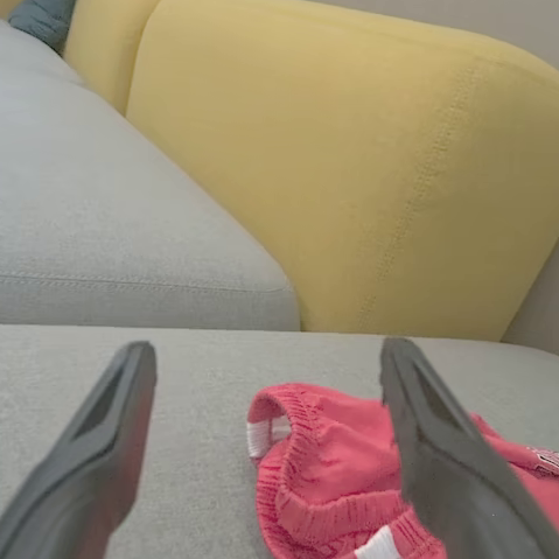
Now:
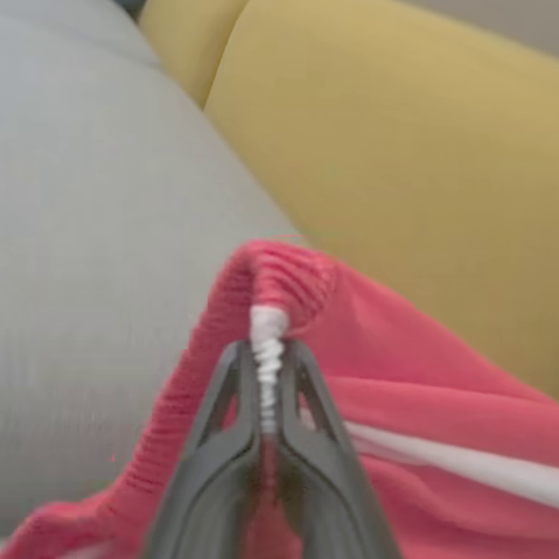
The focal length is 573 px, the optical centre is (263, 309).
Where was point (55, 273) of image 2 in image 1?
out of view
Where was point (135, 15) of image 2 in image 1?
[59, 49]
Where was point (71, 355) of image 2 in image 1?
out of view
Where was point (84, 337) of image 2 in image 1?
[3, 226]
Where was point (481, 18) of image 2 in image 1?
[342, 2]
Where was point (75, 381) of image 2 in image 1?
out of view
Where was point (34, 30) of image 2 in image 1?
out of view
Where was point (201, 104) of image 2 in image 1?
[122, 111]
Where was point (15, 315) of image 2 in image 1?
out of view
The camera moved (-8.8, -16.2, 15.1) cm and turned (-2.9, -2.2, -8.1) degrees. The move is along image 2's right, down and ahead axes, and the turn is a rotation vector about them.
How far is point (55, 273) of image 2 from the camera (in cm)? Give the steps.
In image 1: out of view, so can't triangulate
Depth ≈ 43.8 cm
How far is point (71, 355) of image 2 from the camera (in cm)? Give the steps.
In image 1: out of view, so can't triangulate
Depth ≈ 39.1 cm
